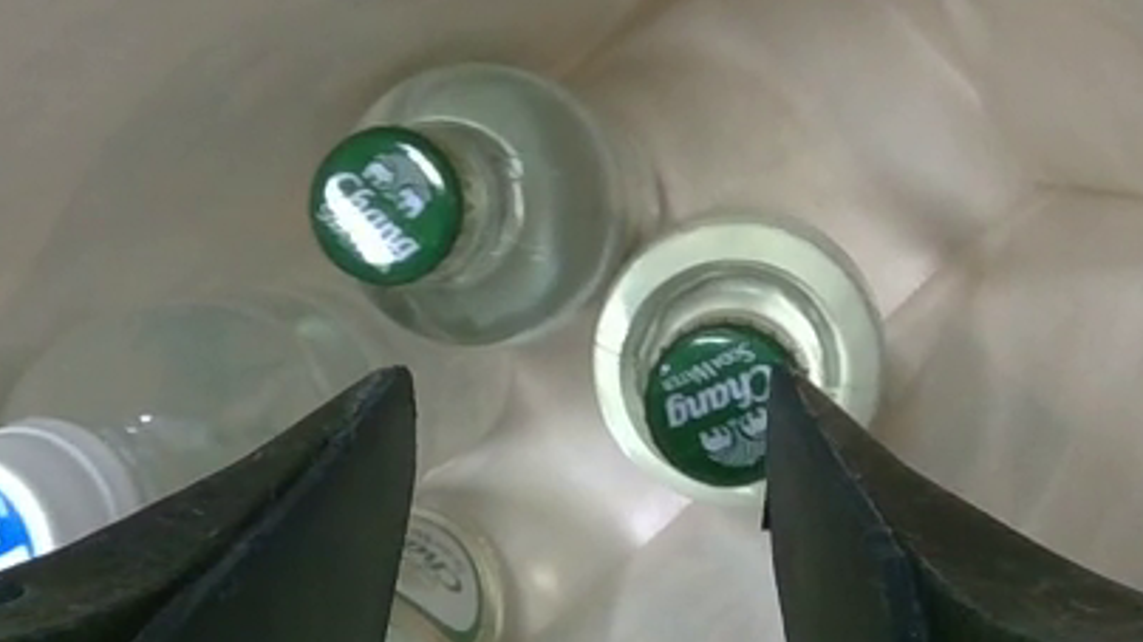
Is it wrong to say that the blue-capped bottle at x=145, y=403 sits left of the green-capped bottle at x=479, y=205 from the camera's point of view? no
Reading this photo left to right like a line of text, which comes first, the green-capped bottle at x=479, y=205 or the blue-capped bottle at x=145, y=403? the blue-capped bottle
